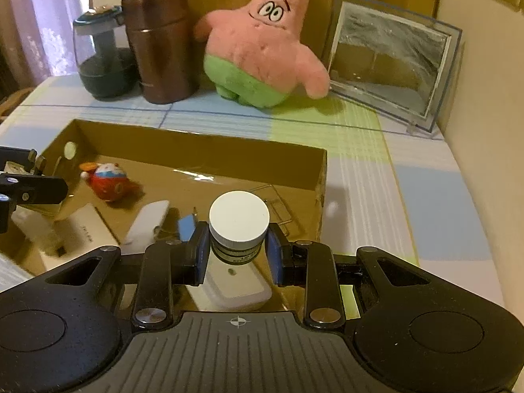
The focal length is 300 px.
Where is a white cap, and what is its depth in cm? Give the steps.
Location: (239, 216)
Edges: (210, 210), (266, 229)
Size in the image = sqrt((266 - 210)^2 + (229 - 210)^2) = 59 px
Real size: about 2.7 cm
Depth = focal length * real size / size in the image = 300 * 2.7 / 59 = 13.7 cm
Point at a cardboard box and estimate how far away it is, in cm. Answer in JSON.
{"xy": [188, 169], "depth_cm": 36.5}
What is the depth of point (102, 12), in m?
0.430
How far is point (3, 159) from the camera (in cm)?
17.6
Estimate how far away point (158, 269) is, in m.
0.077
